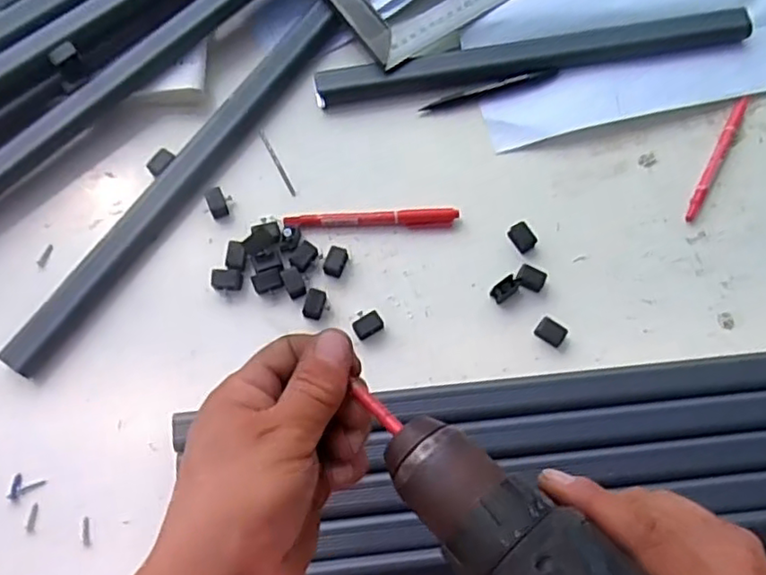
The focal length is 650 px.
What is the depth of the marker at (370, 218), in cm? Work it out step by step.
Opposite edges: (281, 222), (460, 216)
Physical size across the view ≈ 14.4 cm
Apparent size = √((460 − 281)² + (222 − 216)²) = 179 px
Depth = focal length × physical size ÷ apparent size = 650 × 14.4 ÷ 179 = 52.3 cm
